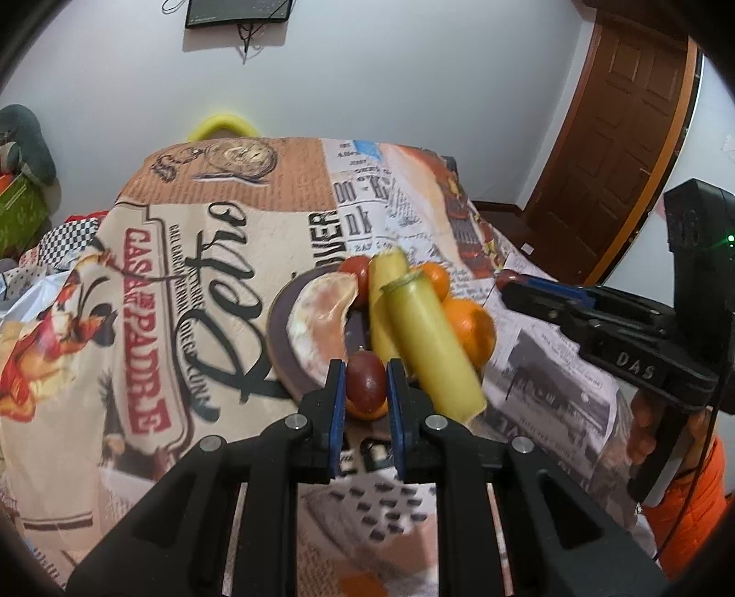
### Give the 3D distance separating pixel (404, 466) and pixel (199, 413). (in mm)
Best guess: 171 mm.

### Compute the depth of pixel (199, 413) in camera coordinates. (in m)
0.166 m, roughly.

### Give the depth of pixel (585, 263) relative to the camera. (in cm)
About 153.7 cm from the camera.

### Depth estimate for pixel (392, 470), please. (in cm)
It's about 17.3 cm away.

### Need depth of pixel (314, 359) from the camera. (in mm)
196 mm from the camera.

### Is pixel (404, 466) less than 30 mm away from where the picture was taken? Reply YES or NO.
NO.

